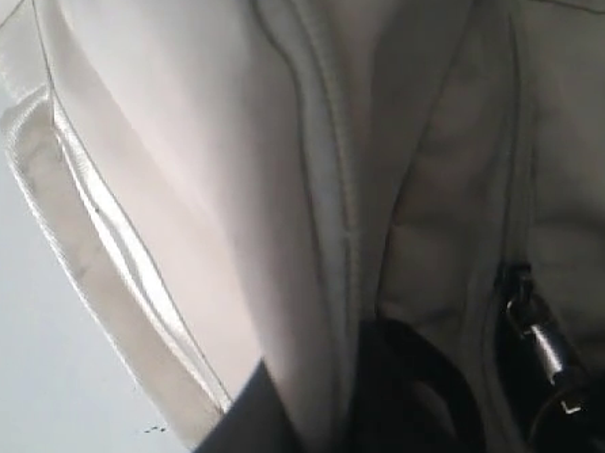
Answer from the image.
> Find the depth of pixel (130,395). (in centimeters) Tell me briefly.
About 30.1 cm from the camera.
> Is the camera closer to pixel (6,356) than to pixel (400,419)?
no
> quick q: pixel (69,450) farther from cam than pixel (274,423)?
yes
